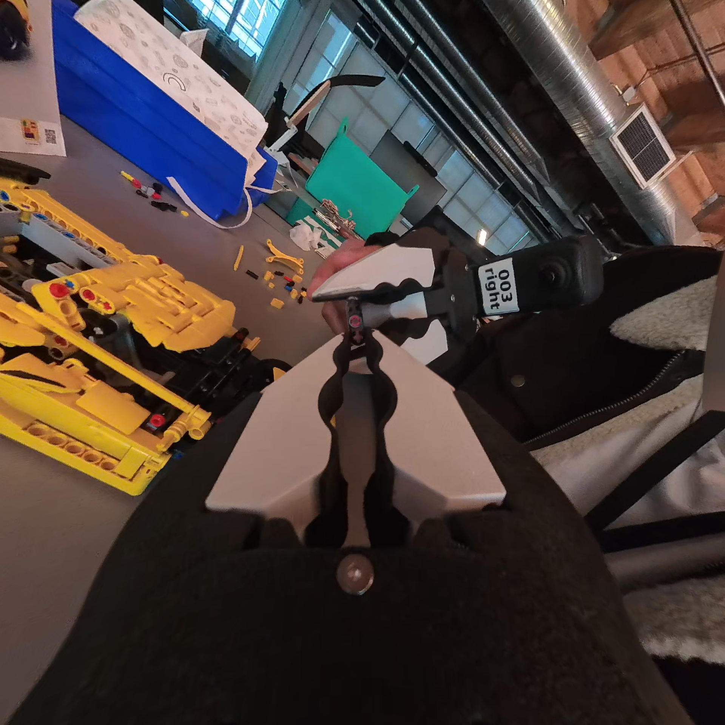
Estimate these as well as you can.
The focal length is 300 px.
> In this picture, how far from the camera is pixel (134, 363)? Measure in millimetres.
Somewhere near 175 millimetres.
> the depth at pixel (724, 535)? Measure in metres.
Looks like 0.211 metres.
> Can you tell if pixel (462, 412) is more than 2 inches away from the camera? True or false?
True
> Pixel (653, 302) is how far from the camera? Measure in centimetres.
Its depth is about 28.4 centimetres.
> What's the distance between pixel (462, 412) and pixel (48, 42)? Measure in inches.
Straight line: 18.8 inches.
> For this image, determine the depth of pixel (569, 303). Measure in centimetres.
Its depth is about 19.3 centimetres.
